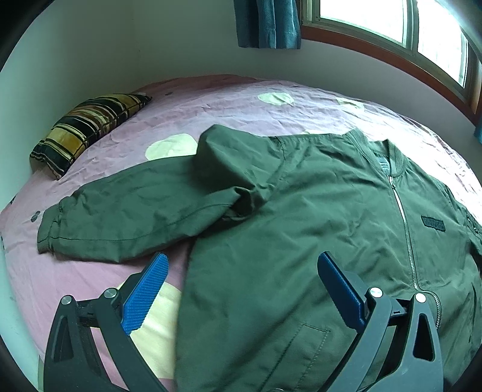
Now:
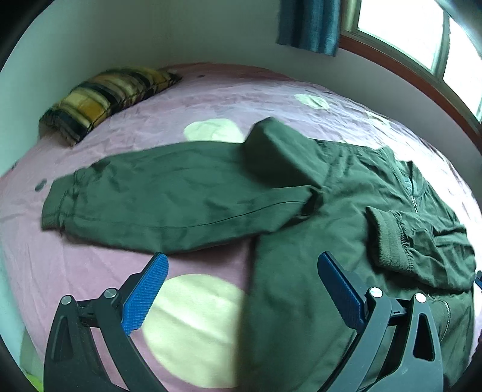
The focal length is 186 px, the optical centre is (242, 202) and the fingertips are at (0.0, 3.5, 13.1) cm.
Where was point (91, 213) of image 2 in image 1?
[70, 234]
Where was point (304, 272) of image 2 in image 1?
[231, 272]
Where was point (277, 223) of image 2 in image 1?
[197, 227]
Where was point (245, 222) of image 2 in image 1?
[173, 230]
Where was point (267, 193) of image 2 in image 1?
[199, 200]
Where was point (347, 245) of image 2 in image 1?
[287, 241]
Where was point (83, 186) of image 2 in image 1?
[65, 213]
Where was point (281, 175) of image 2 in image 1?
[221, 179]
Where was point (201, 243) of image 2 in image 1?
[141, 251]
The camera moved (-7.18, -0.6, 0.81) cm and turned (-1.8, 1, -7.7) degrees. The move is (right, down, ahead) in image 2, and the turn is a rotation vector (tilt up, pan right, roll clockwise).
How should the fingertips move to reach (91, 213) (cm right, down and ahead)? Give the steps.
In image 1: (70, 234)
Lens distortion: too large to triangulate
Depth ≈ 15.5 cm
Right of the camera ≈ -16.8 cm
Down from the camera ≈ 1.2 cm
From the fingertips = (right, down, depth) - fingertips = (-16.8, 1.2, 15.5) - (0.0, 3.5, 13.1) = (-16.8, -2.3, 2.4) cm
Between the fingers? no
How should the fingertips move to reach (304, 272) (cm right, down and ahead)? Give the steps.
In image 1: (231, 272)
Lens distortion: too large to triangulate
Depth ≈ 14.5 cm
Right of the camera ≈ 5.3 cm
Down from the camera ≈ 6.0 cm
From the fingertips = (right, down, depth) - fingertips = (5.3, 6.0, 14.5) - (0.0, 3.5, 13.1) = (5.3, 2.5, 1.4) cm
Between the fingers? no
